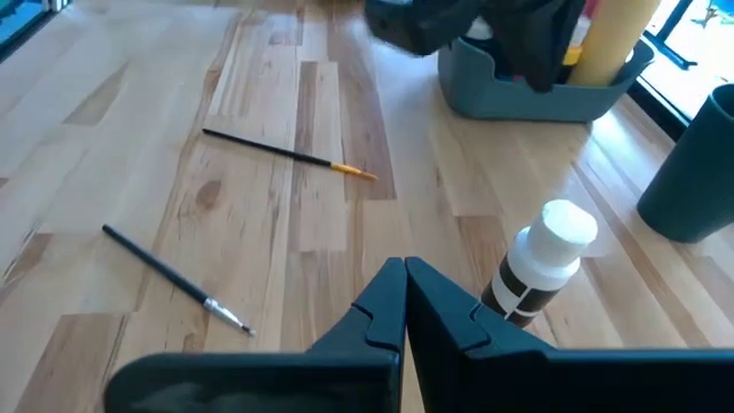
Out of point x=502, y=283 and point x=616, y=283, which is closer in?
Answer:
Point x=502, y=283.
Estimate the camera's range to point x=705, y=104.
Answer:
10.3 inches.
How far does point x=10, y=193 lie from the point of view of this shot?
Answer:
11.1 inches.
Tell me the distance between the camera and point x=490, y=200.
Answer:
12.7 inches.
How far off is point x=329, y=188 from whoever took this picture?
Answer:
12.4 inches.
Estimate the true distance between point x=329, y=188 and point x=502, y=283.
Answer:
6.4 inches.
